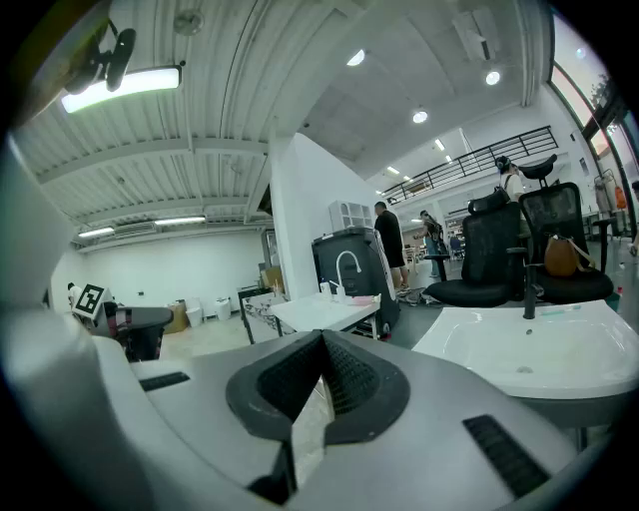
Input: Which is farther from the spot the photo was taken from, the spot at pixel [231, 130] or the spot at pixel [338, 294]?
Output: The spot at pixel [231, 130].
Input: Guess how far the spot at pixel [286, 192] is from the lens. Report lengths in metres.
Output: 1.44 metres.
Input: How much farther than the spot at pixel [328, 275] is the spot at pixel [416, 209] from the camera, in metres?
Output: 3.92 metres.
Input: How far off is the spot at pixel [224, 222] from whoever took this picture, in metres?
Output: 4.05 metres.
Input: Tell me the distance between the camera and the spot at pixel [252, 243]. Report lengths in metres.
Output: 4.53 metres.
